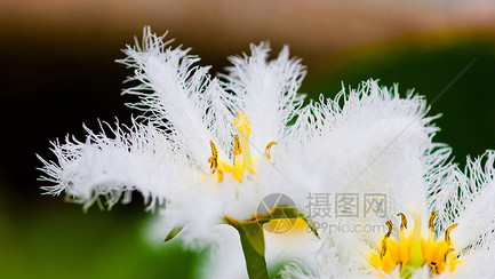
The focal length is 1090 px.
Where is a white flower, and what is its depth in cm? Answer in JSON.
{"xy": [230, 145], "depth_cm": 6.3}
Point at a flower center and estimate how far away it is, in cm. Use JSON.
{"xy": [414, 249], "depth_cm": 6.1}
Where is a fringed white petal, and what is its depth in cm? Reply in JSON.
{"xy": [119, 167], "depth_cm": 5.5}
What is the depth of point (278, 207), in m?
0.055
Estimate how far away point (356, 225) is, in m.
0.059
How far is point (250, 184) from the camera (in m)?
0.055
